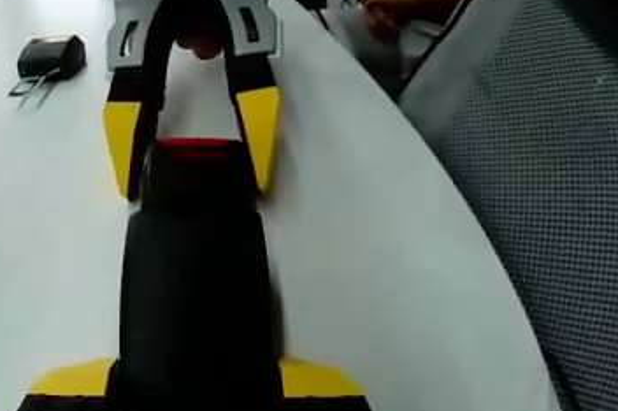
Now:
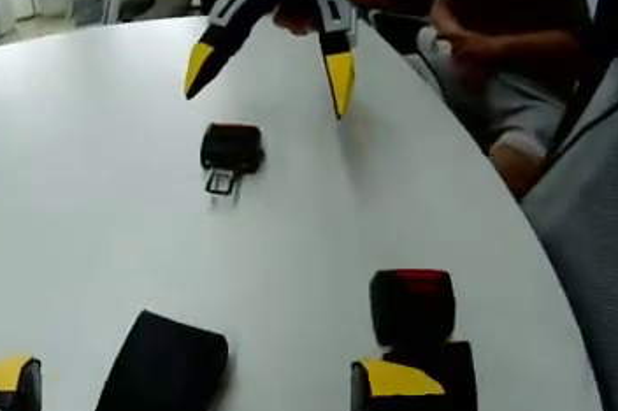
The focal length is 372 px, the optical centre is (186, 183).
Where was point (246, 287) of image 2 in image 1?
[18, 174]
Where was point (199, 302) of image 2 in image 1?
out of view
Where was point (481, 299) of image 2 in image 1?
[316, 188]
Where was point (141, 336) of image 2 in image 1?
out of view
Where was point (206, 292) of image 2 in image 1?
out of view
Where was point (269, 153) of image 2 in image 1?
[91, 65]
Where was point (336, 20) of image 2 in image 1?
moved
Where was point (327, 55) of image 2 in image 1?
moved
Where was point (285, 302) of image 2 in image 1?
[50, 187]
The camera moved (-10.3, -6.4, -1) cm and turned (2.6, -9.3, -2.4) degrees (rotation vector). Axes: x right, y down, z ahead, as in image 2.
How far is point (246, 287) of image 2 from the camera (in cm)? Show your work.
In image 1: (18, 174)
Lens distortion: too large to triangulate
Depth by eye: about 22.6 cm
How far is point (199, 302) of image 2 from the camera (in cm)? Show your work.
In image 1: out of view, so can't triangulate
Depth by eye: about 22.1 cm
